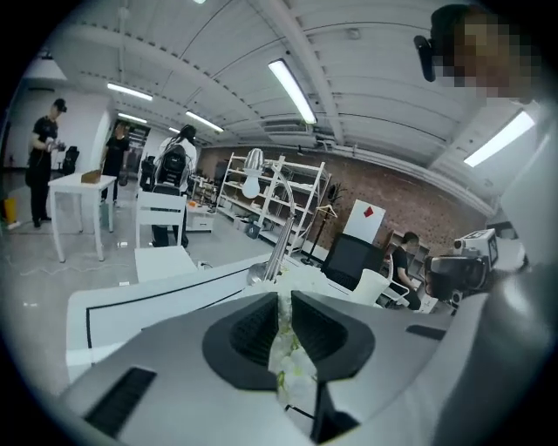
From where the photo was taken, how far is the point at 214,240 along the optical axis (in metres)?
2.205

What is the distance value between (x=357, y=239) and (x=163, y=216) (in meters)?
1.593

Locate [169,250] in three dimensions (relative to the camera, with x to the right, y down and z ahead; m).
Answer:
(-0.880, 0.195, 0.850)

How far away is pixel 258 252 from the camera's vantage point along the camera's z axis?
7.906ft

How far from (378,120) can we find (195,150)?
2.707m

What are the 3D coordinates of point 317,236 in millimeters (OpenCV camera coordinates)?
(748, 218, 2613)

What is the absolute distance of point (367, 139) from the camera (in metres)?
2.137

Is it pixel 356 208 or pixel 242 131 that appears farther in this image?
pixel 242 131

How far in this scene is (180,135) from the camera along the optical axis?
1.099 m

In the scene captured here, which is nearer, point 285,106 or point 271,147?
point 285,106

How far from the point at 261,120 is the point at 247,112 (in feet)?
1.246

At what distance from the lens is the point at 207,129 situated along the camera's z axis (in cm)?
382.9

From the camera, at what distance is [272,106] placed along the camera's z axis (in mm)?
2210

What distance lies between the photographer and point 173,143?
101.5 centimetres

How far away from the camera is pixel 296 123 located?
2213mm

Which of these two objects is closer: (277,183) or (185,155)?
(185,155)

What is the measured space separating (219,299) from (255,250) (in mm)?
2184

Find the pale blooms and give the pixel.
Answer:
[286, 353]
